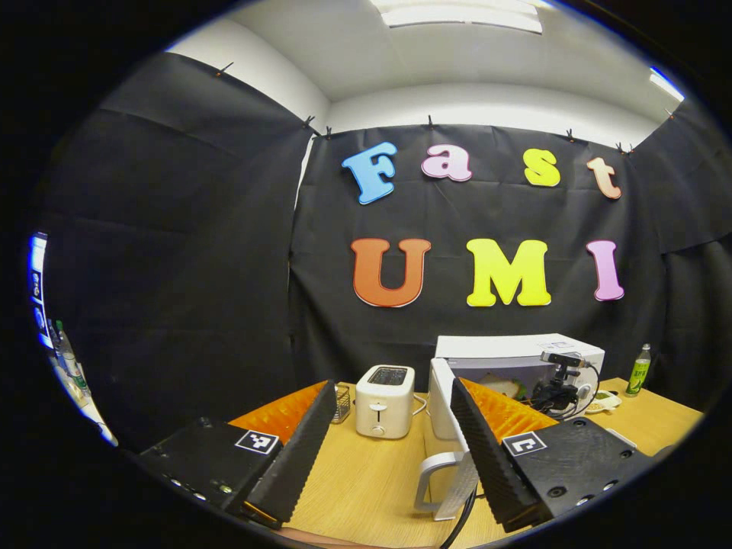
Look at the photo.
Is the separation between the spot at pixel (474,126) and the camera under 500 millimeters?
No.

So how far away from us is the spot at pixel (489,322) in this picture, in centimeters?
76.6 centimeters.

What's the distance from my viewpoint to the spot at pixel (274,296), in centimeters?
89.2 centimeters.

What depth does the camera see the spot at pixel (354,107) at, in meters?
1.552 meters.

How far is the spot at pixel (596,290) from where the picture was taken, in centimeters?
62.4 centimeters.

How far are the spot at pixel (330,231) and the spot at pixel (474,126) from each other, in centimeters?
91.5 centimeters.

